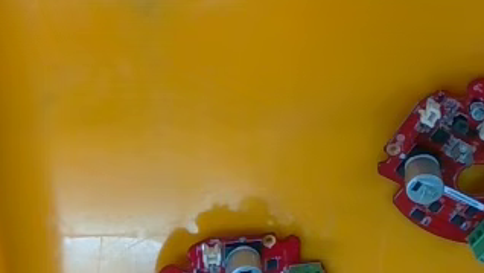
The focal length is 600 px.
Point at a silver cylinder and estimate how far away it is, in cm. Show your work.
Location: (244, 270)
Endpoints: (226, 270), (262, 270)
Size in pixels = 262 - 226 = 36 px
Real size ≈ 1.6 cm
Distance = focal length * real size / size in pixels = 600 * 1.6 / 36 = 26.7 cm
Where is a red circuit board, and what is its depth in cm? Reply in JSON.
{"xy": [457, 138], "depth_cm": 26.0}
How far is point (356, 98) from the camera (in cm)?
26.2
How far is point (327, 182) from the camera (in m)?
0.276
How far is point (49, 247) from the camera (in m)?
0.281
